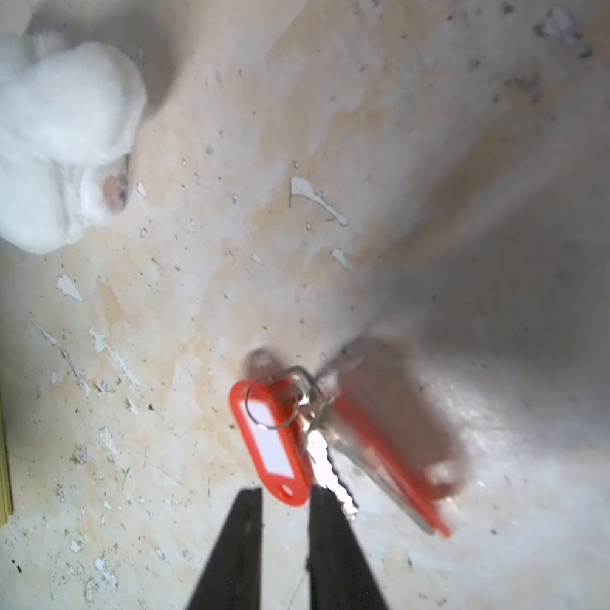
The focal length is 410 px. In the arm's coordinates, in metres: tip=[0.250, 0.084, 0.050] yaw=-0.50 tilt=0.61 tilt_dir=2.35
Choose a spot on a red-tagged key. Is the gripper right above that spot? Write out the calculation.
Red-tagged key: at (273, 441)
Spot straight below the gripper: (348, 419)
Gap right in the picture ≈ -0.025 m
Gap up in the picture ≈ -0.015 m
Picture right, in the arm's axes = (cos(yaw), sin(yaw)) = (cos(-0.50), sin(-0.50)) = (0.878, -0.479)
Picture up, in the arm's axes = (-sin(yaw), cos(yaw)) = (0.479, 0.878)
Move = gap right × picture right + gap up × picture up = -0.025 × (0.878, -0.479) + (-0.015) × (0.479, 0.878) = (-0.029, -0.001) m
Target = tip + move = (0.250, 0.084) + (-0.029, -0.001) = (0.221, 0.083) m
Length of the move = √((-0.029)² + (-0.001)²) = 0.029 m
Lined up (within 0.02 m)? 0.029 ≥ 0.02, so no
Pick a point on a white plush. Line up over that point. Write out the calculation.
White plush: at (58, 99)
Spot straight below the gripper: (348, 419)
Gap right in the picture ≈ -0.077 m
Gap up in the picture ≈ 0.088 m
Picture right, in the arm's axes = (cos(yaw), sin(yaw)) = (cos(-0.50), sin(-0.50)) = (0.878, -0.479)
Picture up, in the arm's axes = (-sin(yaw), cos(yaw)) = (0.479, 0.878)
Move = gap right × picture right + gap up × picture up = -0.077 × (0.878, -0.479) + 0.088 × (0.479, 0.878) = (-0.025, 0.114) m
Target = tip + move = (0.250, 0.084) + (-0.025, 0.114) = (0.225, 0.198) m
Length of the move = √((-0.025)² + 0.114²) = 0.117 m
Lined up before the move (within 0.02 m)? 0.117 ≥ 0.02, so no
